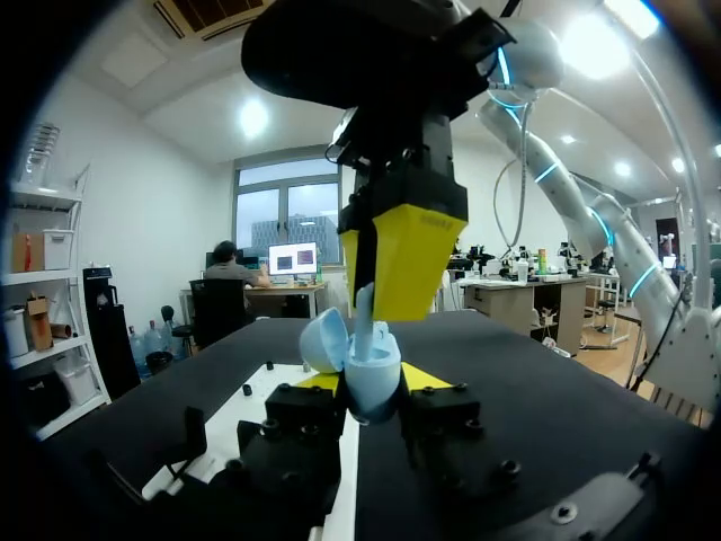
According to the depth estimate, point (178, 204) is 1.93 m from the camera.
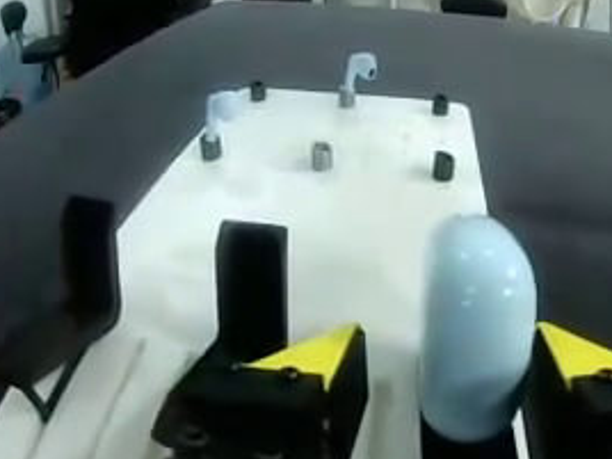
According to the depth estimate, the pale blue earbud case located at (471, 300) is 0.09 m from the camera.
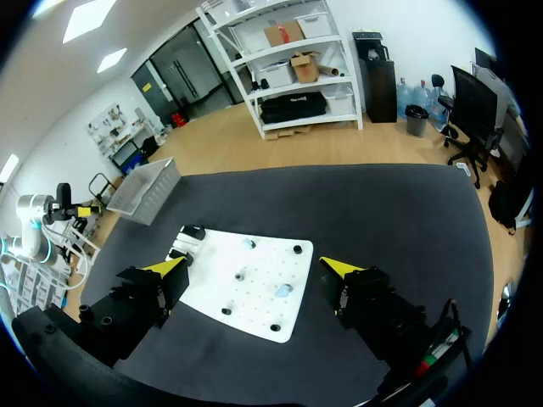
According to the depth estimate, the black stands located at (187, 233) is 0.36 m from the camera.
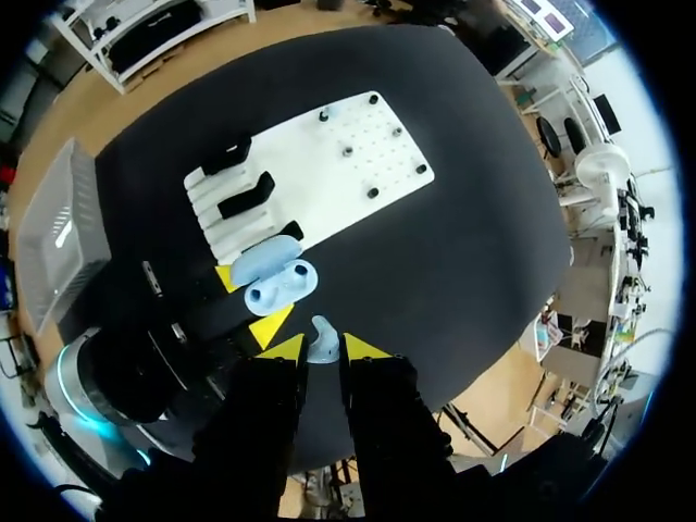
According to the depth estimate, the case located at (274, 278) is 0.14 m from the camera.
